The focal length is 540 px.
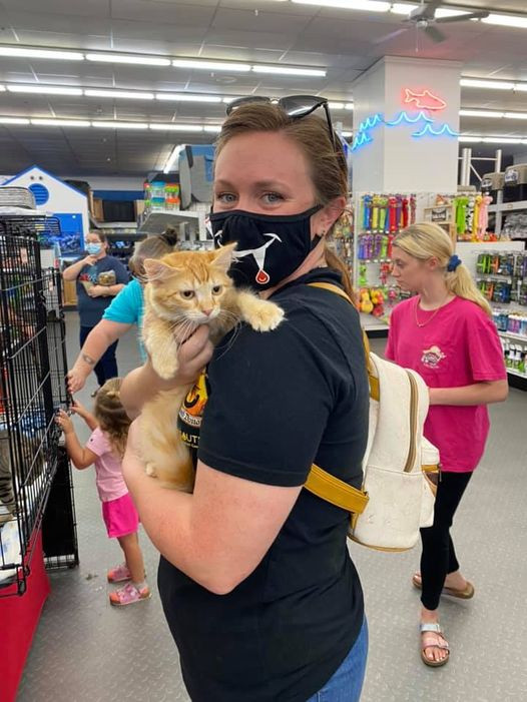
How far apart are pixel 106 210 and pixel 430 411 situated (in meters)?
19.2

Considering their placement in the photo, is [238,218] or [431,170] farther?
[431,170]

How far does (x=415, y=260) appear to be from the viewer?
2.23 metres

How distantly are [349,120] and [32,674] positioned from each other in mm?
14052

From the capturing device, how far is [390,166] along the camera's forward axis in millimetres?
9125

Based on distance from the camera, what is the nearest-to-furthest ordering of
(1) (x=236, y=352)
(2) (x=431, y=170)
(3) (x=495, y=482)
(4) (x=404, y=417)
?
(1) (x=236, y=352) → (4) (x=404, y=417) → (3) (x=495, y=482) → (2) (x=431, y=170)

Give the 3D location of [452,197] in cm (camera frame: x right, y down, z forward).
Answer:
(290, -235, 825)

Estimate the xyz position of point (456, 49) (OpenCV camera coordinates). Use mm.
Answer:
(3076, -4810, 8570)

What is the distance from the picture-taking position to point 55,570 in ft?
9.08

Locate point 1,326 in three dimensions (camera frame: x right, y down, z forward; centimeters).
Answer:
(-75, -7, 153)

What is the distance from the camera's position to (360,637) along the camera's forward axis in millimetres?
1037

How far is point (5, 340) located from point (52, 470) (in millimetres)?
798

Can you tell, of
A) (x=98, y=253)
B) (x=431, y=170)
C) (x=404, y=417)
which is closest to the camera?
(x=404, y=417)

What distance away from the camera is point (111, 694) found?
2.02m

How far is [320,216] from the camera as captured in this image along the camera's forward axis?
1.00 m

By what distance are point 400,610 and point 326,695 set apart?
174 cm

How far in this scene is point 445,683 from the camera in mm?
2086

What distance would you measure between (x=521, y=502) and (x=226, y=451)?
3.39 m

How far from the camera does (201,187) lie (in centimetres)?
635

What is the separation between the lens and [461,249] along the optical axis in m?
7.31

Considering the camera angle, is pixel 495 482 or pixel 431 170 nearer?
pixel 495 482

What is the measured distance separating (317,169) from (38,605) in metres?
2.26

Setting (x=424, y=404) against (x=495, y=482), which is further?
(x=495, y=482)
